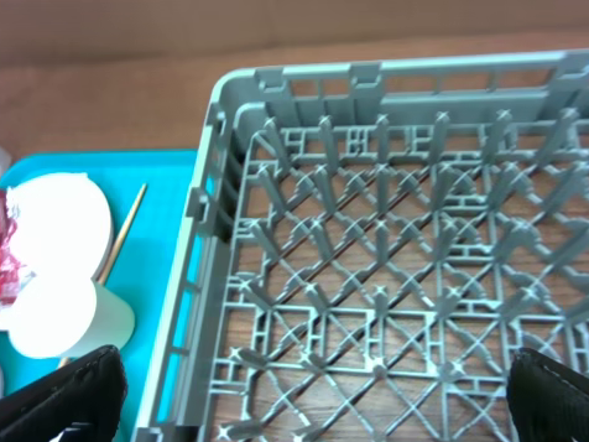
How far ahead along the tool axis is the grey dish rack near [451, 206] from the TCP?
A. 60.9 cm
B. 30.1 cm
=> B.
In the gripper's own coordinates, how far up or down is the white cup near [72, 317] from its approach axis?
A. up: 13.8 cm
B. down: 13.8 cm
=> B.
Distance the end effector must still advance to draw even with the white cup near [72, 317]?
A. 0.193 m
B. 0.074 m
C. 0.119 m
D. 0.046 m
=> A.
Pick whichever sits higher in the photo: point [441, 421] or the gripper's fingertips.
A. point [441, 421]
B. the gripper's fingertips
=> B.
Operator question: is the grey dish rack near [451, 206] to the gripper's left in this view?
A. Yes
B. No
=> B.
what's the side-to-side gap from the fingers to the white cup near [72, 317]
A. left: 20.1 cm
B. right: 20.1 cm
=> A.
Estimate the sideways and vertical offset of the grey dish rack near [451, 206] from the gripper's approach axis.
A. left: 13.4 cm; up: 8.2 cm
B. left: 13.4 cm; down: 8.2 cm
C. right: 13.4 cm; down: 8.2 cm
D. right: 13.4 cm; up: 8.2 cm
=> C.
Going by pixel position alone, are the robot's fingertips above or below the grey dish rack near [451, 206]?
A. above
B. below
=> B.
